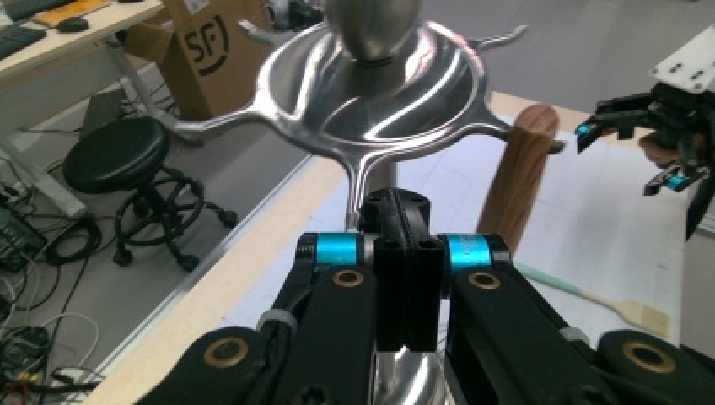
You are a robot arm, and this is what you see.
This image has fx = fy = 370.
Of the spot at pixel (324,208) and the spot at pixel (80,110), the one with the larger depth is the spot at pixel (80,110).
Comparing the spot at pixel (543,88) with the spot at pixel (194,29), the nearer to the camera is the spot at pixel (194,29).
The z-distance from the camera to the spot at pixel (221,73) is 166 cm.
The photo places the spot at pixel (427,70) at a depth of 12 cm.
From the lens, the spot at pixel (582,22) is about 222 cm away.
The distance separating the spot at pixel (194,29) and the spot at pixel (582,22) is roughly 220 cm.
